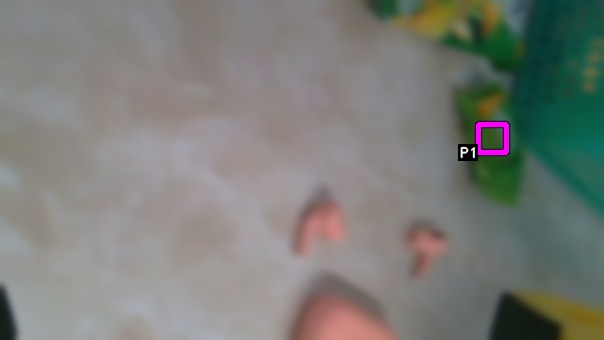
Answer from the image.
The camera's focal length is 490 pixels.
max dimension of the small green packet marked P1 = 76 mm
